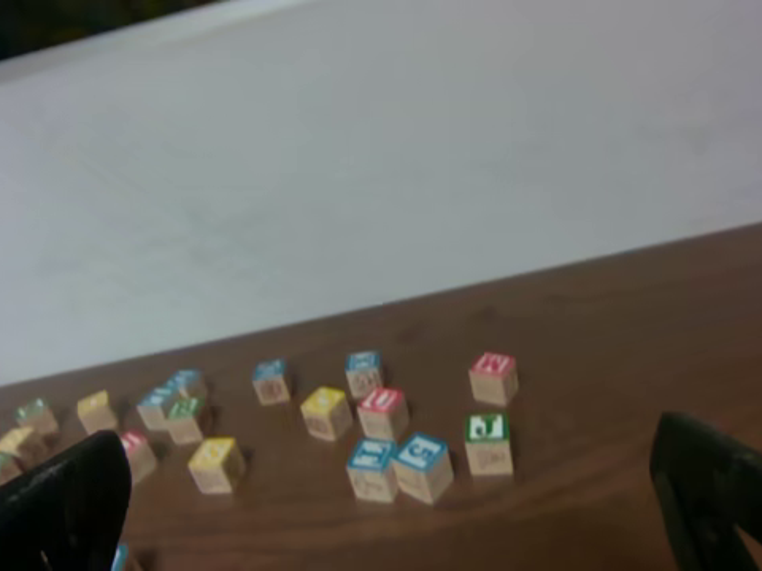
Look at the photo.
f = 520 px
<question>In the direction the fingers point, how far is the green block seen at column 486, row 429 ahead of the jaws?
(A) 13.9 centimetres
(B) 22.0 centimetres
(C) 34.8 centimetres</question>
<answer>(B) 22.0 centimetres</answer>
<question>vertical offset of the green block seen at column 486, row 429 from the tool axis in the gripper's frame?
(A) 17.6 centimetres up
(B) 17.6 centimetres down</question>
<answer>(B) 17.6 centimetres down</answer>
